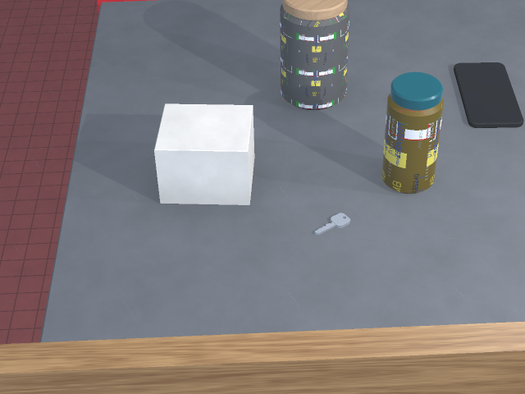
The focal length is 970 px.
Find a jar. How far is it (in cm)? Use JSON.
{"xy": [412, 132], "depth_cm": 105.7}
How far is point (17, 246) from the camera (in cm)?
242.0
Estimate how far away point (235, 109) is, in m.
1.12
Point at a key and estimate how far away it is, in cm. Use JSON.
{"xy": [335, 222], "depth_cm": 108.1}
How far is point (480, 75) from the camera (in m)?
1.29
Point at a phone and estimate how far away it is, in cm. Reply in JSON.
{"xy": [487, 95], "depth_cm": 125.6}
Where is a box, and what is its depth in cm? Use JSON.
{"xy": [205, 154], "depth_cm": 106.6}
